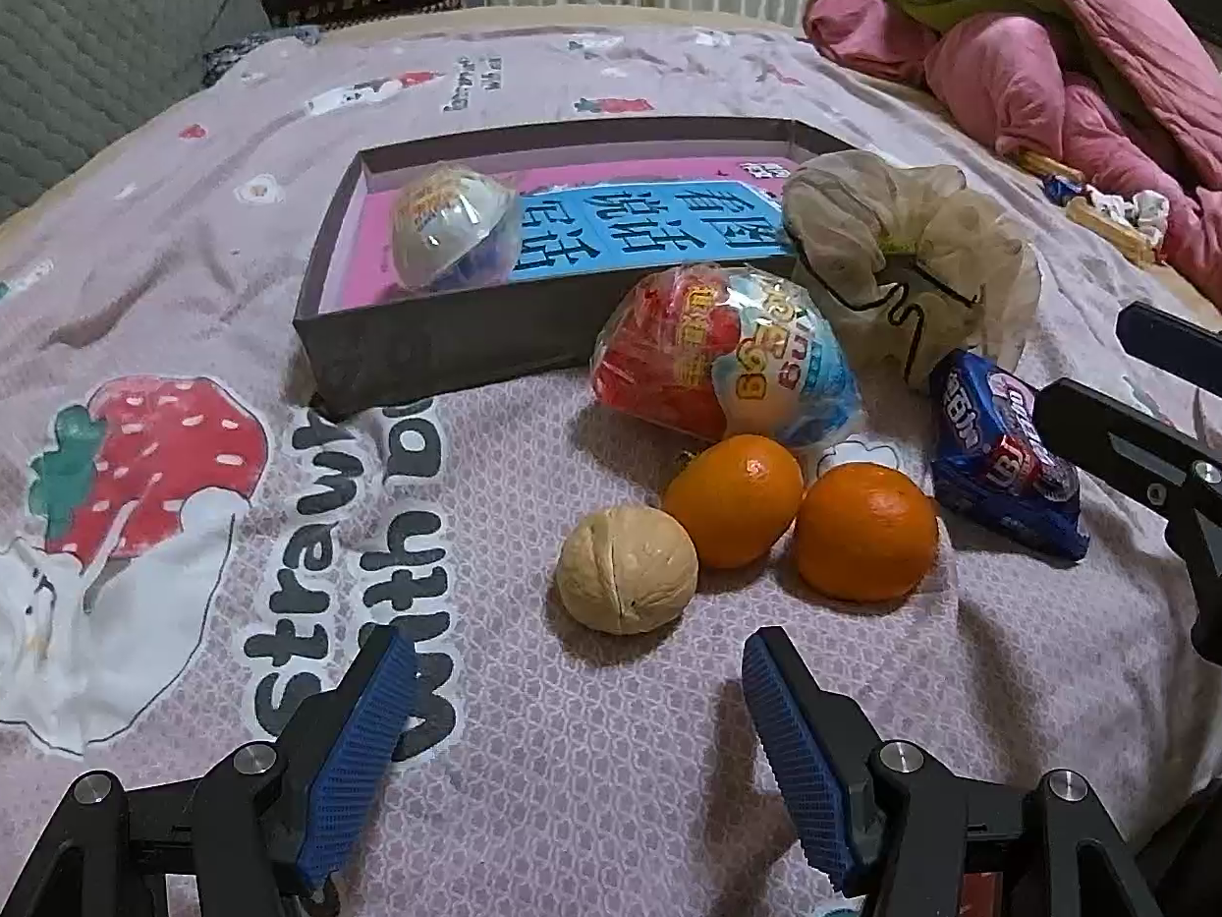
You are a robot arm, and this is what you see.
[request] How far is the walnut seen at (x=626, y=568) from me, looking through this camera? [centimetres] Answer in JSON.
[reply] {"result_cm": 12.8}
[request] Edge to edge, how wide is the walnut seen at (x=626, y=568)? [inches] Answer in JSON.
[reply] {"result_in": 1.3}
